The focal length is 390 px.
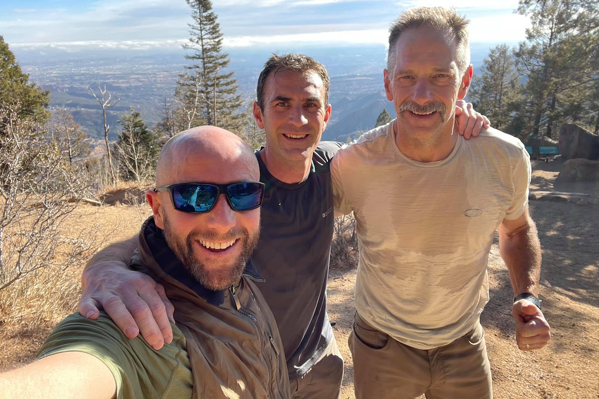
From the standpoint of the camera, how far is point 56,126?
12664 mm

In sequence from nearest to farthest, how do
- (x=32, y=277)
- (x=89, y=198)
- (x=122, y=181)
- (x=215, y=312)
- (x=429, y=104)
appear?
(x=215, y=312)
(x=429, y=104)
(x=32, y=277)
(x=89, y=198)
(x=122, y=181)

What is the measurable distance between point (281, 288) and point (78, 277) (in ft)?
13.9

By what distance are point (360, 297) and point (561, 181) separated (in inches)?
461

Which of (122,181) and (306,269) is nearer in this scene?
(306,269)

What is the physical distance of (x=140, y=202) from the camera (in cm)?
1004

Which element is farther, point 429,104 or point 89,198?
point 89,198

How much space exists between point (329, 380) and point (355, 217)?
91cm

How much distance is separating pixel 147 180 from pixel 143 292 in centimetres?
1313

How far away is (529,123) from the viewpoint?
19.4 metres

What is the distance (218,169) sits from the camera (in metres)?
1.26

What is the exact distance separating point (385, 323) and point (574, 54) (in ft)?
64.9

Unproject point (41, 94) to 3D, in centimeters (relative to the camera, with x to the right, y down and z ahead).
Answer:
(-1139, -463, 1705)

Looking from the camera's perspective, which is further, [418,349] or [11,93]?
[11,93]

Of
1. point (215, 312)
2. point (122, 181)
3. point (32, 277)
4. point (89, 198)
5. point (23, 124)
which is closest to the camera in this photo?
point (215, 312)

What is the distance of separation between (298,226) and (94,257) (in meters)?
0.87

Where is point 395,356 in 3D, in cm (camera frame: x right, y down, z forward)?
(50, 81, 199)

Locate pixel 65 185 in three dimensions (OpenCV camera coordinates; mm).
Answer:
(-3273, -190, 5398)

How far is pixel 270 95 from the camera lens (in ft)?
6.77

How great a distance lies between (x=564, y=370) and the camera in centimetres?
325

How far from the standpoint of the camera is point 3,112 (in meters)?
5.99

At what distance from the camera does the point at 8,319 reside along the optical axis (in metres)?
3.57

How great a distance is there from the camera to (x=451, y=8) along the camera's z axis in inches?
76.3
